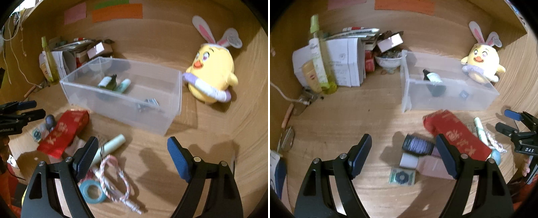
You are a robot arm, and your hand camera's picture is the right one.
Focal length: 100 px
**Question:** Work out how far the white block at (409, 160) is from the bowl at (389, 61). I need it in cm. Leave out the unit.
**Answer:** 26.0

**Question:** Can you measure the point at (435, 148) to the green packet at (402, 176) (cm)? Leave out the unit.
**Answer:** 6.2

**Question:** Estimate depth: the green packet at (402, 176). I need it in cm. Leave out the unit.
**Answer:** 11.7

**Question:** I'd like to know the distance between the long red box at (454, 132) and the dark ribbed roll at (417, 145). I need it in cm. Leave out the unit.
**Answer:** 6.4

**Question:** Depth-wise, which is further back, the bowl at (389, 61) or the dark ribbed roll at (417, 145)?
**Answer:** bowl

